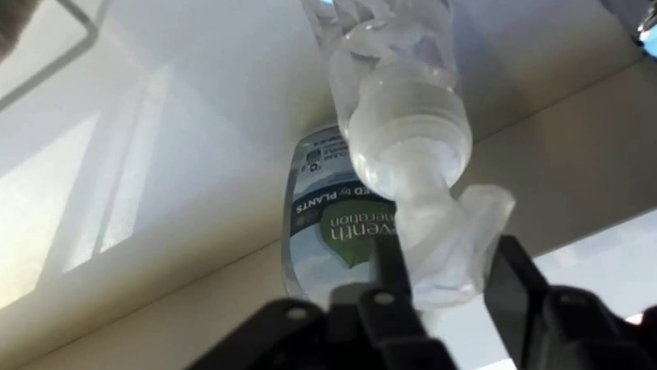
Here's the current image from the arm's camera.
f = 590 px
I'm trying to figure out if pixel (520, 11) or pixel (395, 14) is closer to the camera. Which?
pixel (395, 14)
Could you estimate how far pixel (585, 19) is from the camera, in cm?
32.5 cm
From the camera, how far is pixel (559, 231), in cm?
30.2 cm
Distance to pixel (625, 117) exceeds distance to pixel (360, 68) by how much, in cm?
8.8 cm
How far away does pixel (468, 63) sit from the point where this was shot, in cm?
34.3 cm
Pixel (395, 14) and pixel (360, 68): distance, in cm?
4.0 cm
